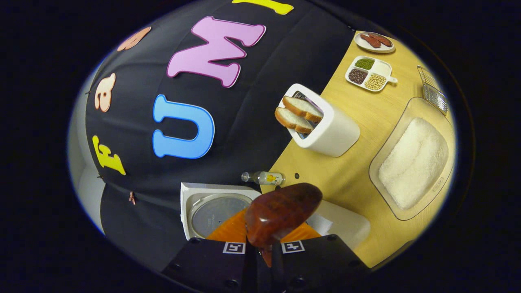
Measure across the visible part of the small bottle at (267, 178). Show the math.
True size: about 19.5 cm
Edges: (241, 177), (284, 179)
Apparent size = sqrt((284 - 241)^2 + (179 - 177)^2) = 43 px
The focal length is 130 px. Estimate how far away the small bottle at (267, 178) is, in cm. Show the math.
Distance = focal length * true size / apparent size = 130 * 19.5 / 43 = 59.0 cm
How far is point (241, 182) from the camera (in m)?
0.735
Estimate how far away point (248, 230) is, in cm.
8.0
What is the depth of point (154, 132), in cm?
42.4
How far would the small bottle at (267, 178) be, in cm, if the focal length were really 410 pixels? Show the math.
Distance = focal length * true size / apparent size = 410 * 19.5 / 43 = 185.9 cm
